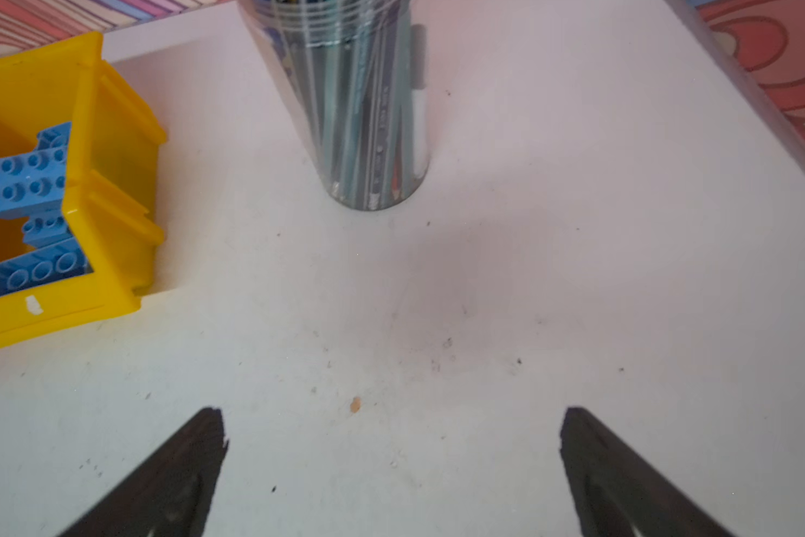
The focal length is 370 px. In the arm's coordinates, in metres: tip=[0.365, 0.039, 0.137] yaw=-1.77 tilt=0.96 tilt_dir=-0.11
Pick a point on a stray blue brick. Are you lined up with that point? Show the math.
Stray blue brick: at (19, 184)
Where the gripper would land, going straight down: (411, 427)
Offset right in the picture ~ -0.237 m
Offset up in the picture ~ 0.127 m
Picture right, in the arm's axes = (cos(yaw), sin(yaw)) = (cos(-1.77), sin(-1.77)) = (-0.198, -0.980)
Picture up, in the arm's axes = (-sin(yaw), cos(yaw)) = (0.980, -0.198)
Move = offset right * picture right + offset up * picture up = -0.237 * (-0.198, -0.980) + 0.127 * (0.980, -0.198) = (0.171, 0.207) m
New position = tip + move = (0.365, 0.039) + (0.171, 0.207) = (0.536, 0.246) m
Distance to move = sqrt(0.171**2 + 0.207**2) = 0.268 m
Lined up (within 0.02 m)? 0.268 >= 0.02, so no
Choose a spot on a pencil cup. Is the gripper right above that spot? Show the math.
Pencil cup: at (341, 49)
Where the gripper would land, going straight down: (411, 427)
Offset right in the picture ~ -0.017 m
Offset up in the picture ~ 0.127 m
Picture right, in the arm's axes = (cos(yaw), sin(yaw)) = (cos(-1.77), sin(-1.77)) = (-0.198, -0.980)
Picture up, in the arm's axes = (-sin(yaw), cos(yaw)) = (0.980, -0.198)
Move = offset right * picture right + offset up * picture up = -0.017 * (-0.198, -0.980) + 0.127 * (0.980, -0.198) = (0.128, -0.008) m
New position = tip + move = (0.365, 0.039) + (0.128, -0.008) = (0.493, 0.031) m
Distance to move = sqrt(0.128**2 + (-0.008)**2) = 0.128 m
Lined up (within 0.02 m)? 0.128 >= 0.02, so no
